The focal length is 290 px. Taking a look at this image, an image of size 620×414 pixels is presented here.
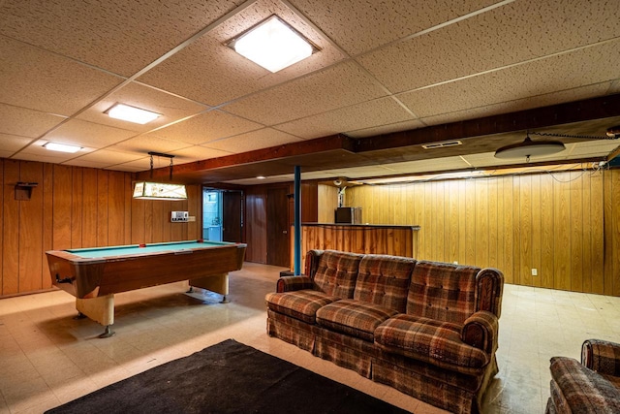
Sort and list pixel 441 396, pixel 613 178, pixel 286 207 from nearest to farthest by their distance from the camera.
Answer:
pixel 441 396 → pixel 613 178 → pixel 286 207

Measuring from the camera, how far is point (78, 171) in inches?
217

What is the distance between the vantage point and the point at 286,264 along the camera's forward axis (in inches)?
307

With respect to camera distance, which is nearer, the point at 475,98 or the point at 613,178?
the point at 475,98

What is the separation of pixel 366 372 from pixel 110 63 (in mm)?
2892

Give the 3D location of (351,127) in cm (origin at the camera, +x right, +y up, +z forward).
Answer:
(43, 84, 307)

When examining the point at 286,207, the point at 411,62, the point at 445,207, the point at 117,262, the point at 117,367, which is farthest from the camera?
the point at 286,207

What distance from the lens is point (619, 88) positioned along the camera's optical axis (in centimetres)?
210

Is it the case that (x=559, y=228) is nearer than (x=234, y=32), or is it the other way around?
(x=234, y=32)

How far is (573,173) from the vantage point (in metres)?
5.23

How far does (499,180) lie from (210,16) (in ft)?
20.7

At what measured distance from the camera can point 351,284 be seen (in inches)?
128

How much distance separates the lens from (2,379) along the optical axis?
94.9 inches

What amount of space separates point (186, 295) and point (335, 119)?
3.94m

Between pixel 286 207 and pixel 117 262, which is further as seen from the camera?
pixel 286 207

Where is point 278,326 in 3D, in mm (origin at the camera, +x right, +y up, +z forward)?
(-344, -1303, 3182)

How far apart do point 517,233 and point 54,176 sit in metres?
8.76

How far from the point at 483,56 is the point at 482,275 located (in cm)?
171

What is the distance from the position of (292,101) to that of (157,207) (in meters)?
5.47

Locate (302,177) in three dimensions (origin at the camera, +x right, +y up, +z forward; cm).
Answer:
(-18, 71, 707)

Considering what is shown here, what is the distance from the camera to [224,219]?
9.13 m

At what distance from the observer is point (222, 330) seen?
3445 millimetres

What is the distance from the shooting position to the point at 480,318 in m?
2.11
